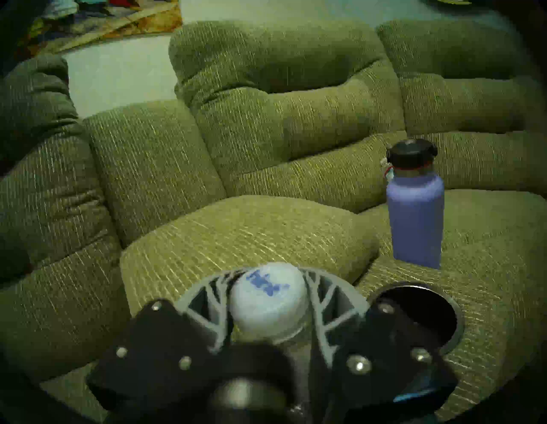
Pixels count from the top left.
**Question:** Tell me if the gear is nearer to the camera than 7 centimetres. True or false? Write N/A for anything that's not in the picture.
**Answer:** N/A

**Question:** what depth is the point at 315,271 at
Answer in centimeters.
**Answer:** 11.2 centimetres

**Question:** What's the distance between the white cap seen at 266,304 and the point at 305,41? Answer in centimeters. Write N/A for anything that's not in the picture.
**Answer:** 71.3 centimetres

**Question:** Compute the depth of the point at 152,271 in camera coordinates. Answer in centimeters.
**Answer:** 23.4 centimetres

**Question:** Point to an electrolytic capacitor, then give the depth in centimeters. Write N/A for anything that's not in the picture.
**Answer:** N/A

